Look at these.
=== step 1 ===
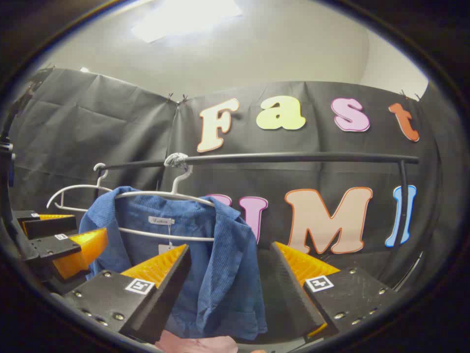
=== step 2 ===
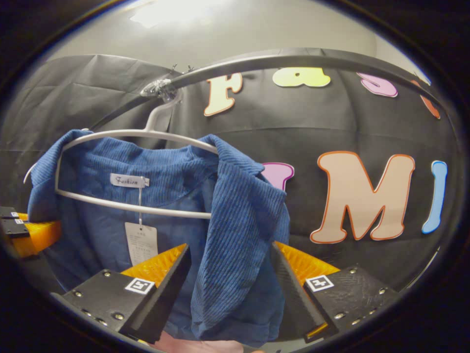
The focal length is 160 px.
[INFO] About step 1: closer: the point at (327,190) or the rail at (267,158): the rail at (267,158)
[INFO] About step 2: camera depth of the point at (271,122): 49 centimetres
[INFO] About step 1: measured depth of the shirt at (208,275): 23 centimetres
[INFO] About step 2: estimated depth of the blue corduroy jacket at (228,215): 13 centimetres
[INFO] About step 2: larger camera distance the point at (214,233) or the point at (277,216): the point at (277,216)
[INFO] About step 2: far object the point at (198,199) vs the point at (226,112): the point at (226,112)
